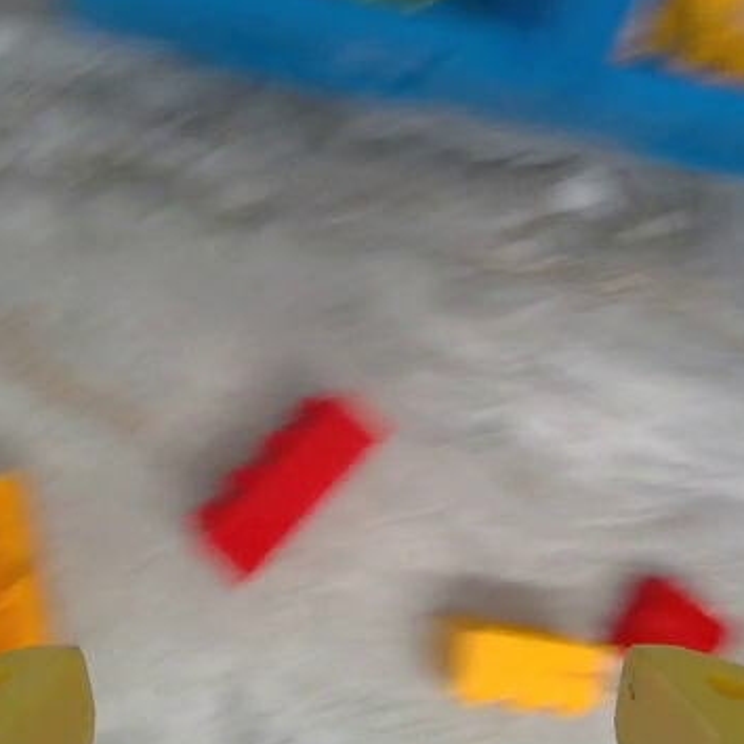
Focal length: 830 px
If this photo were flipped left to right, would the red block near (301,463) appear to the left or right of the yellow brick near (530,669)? Right.
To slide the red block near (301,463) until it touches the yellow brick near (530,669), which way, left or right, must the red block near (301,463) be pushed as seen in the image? Right.
